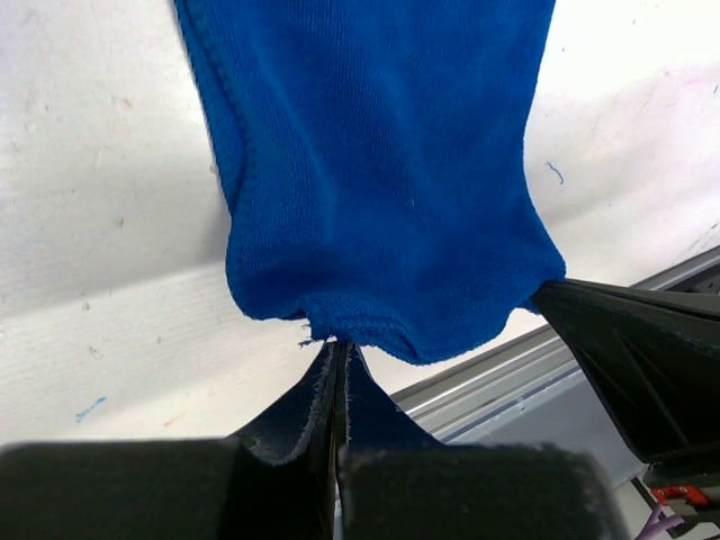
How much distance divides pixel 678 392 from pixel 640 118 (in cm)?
17.1

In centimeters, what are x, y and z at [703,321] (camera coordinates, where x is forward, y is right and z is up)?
(15.5, 12.0, -1.7)

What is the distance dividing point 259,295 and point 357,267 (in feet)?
0.142

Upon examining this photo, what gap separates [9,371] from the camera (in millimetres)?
159

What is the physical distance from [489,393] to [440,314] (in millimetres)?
188

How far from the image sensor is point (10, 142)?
0.405 feet

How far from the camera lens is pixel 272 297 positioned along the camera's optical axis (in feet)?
0.588

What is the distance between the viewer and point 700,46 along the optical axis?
0.248m

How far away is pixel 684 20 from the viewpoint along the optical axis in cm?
23.0

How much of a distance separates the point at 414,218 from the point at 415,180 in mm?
17

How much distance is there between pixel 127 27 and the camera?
0.401ft

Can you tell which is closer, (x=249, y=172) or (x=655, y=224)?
(x=249, y=172)

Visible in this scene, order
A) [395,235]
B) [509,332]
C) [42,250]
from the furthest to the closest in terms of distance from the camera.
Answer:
[509,332] → [395,235] → [42,250]

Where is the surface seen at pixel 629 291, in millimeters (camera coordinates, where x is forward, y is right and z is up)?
(179, 108, -8)

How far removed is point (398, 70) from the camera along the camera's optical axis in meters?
0.165

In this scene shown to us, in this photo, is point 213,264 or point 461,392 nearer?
point 213,264

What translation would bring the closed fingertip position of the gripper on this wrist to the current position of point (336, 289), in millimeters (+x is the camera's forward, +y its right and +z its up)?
(32, -4, 18)

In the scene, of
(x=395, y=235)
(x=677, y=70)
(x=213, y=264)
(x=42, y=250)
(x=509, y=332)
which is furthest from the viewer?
(x=509, y=332)

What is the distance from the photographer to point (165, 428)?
0.210 meters

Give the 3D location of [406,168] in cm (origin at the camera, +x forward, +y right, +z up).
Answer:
(18.5, 1.7, 4.4)

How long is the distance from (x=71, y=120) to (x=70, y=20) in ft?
0.087

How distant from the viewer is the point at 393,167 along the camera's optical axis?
0.600ft

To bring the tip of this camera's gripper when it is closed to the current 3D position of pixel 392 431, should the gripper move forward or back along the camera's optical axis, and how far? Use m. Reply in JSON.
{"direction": "back", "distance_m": 0.071}

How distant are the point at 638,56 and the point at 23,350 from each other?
311 mm

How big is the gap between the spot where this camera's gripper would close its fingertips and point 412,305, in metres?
0.058

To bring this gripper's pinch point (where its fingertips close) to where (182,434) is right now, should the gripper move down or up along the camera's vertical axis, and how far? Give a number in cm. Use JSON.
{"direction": "down", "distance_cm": 5.6}

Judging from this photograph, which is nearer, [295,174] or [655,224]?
[295,174]
